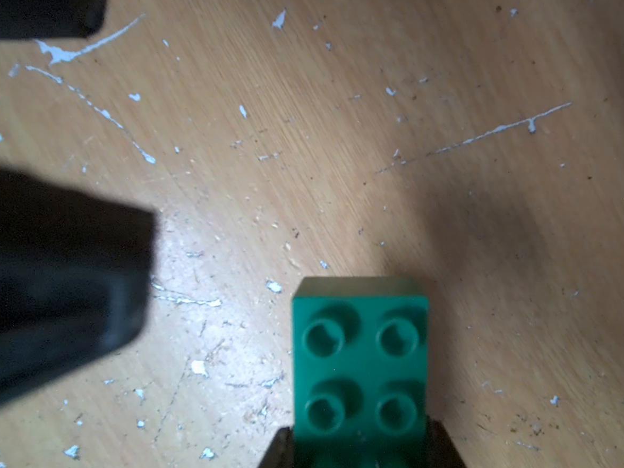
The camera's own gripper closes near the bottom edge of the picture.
The fingertips will meet the green brick after a gripper-frame move of 0.003 metres right, 0.037 metres up and 0.001 metres forward.
